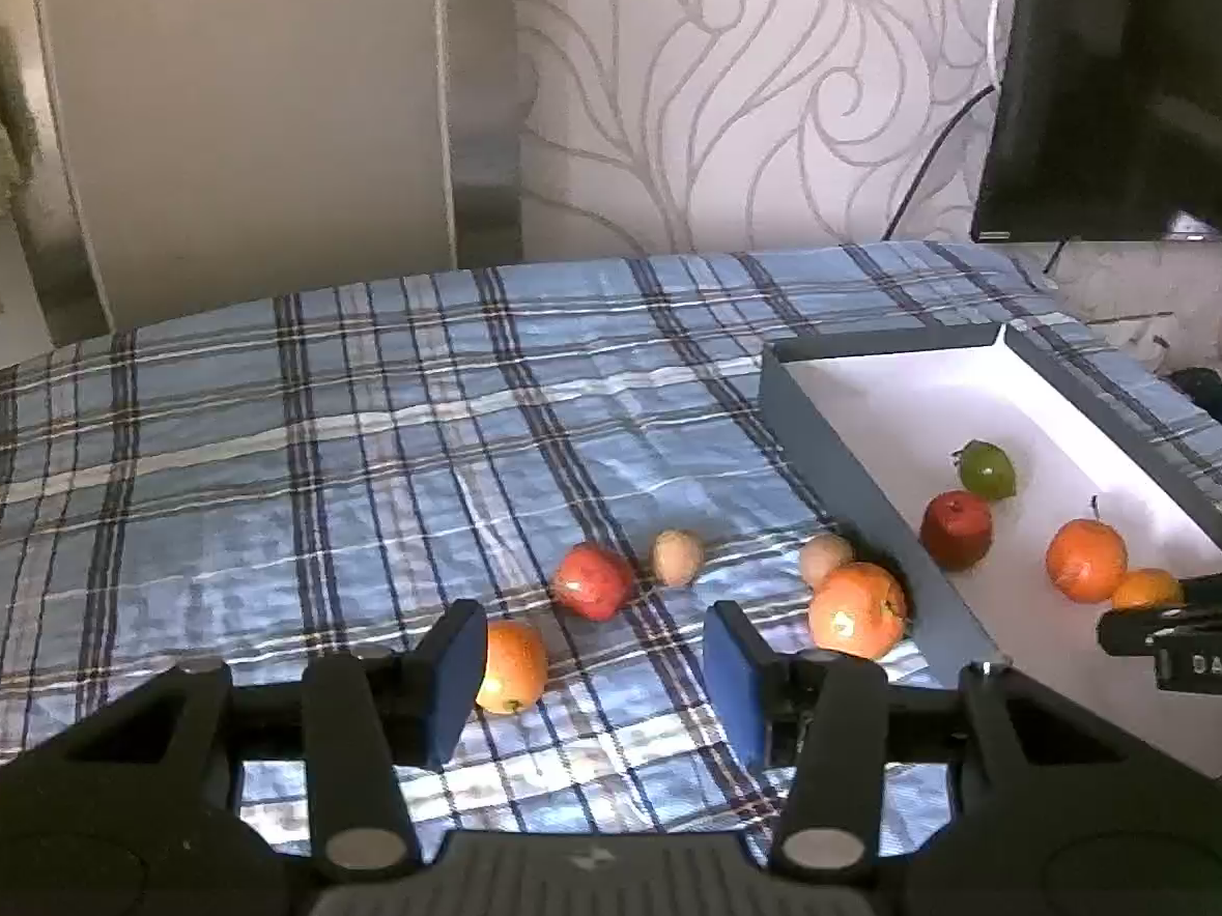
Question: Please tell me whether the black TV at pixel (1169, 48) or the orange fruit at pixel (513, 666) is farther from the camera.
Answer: The black TV

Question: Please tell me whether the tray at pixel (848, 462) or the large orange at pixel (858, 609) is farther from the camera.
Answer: The tray

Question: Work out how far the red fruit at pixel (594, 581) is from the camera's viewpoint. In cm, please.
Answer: 29.0 centimetres

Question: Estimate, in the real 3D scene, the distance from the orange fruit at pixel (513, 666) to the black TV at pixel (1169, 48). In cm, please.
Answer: 92.6 centimetres

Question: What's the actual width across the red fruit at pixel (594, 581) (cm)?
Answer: 3.0 centimetres

